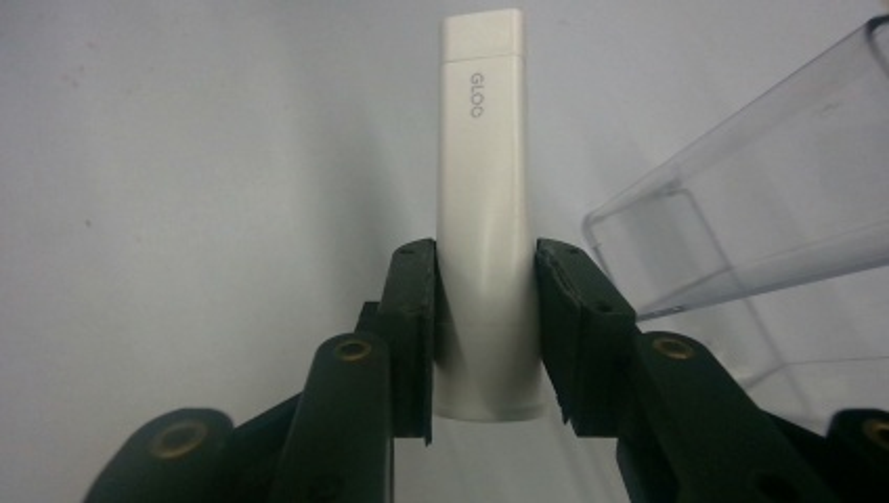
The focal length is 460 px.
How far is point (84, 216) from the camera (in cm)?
13.7
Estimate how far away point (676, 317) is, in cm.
17.3
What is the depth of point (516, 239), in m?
0.09
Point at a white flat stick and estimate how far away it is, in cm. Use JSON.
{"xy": [483, 198], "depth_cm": 9.1}
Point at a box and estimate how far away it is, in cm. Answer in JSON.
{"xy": [755, 210], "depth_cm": 10.9}
